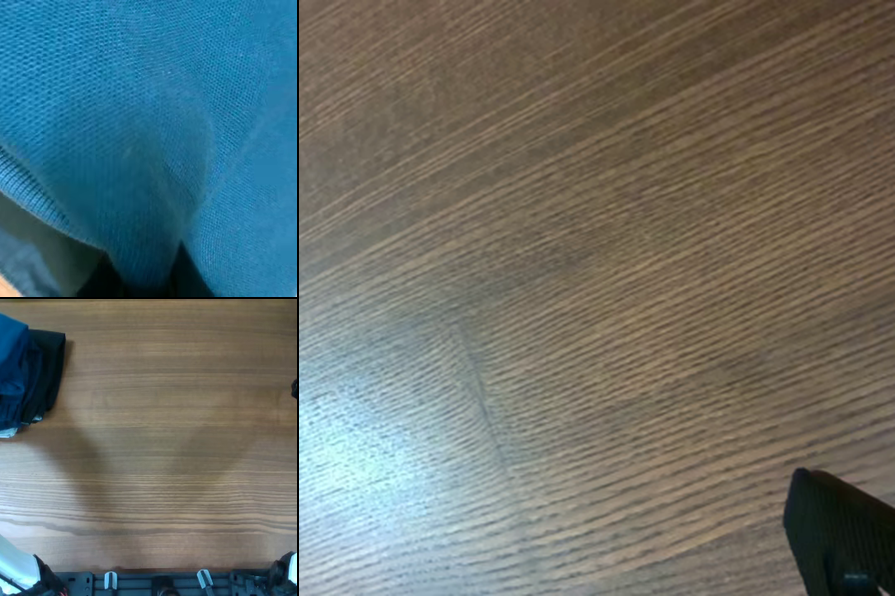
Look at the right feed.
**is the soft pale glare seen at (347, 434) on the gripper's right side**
no

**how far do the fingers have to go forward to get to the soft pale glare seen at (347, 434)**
9.9 cm

